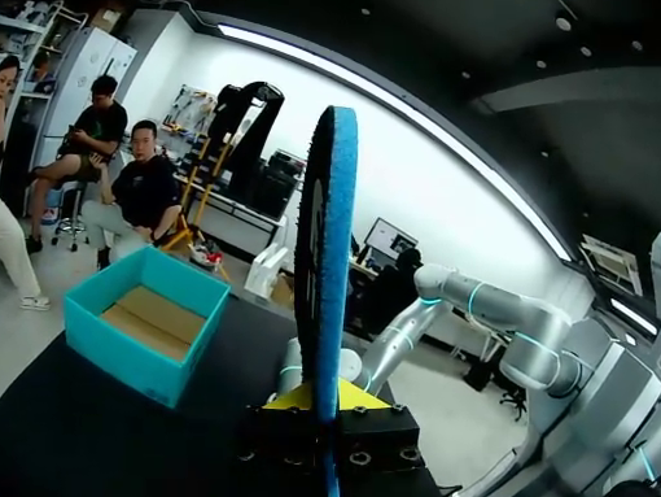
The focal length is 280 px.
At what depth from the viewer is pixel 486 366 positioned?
3148 mm

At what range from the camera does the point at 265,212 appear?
2.721 m

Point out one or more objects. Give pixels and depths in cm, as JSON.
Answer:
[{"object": "insole", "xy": [328, 283], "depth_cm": 7.3}]

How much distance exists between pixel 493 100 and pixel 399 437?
3.083 m

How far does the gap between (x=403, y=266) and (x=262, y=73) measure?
2.739 metres

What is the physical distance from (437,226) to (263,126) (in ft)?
7.970

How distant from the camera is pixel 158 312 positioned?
652 mm

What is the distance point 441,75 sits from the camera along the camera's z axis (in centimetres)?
249.5

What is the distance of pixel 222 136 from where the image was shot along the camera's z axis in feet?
6.889

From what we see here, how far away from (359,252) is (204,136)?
2.155m

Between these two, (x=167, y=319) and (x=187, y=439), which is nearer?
(x=187, y=439)

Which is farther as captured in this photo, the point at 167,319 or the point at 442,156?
the point at 442,156

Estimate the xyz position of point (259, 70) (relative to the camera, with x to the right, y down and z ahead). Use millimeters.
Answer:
(-837, -2179, 2743)

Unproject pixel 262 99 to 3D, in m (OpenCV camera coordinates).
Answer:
(-0.581, -1.311, 2.085)

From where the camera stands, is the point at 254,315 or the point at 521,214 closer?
the point at 254,315

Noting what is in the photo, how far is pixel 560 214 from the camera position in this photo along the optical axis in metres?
2.990

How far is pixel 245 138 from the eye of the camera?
6.989 ft

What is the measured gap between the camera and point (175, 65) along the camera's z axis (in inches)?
101.13
